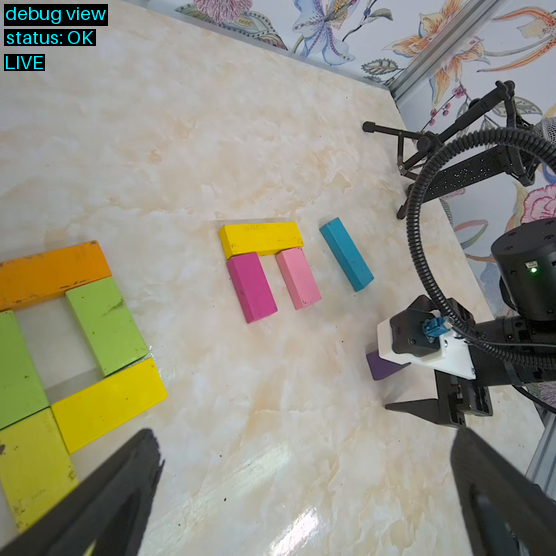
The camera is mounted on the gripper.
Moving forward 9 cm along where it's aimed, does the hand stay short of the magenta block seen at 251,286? Yes.
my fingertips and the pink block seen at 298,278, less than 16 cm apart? No.
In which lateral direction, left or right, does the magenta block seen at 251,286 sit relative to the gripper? left
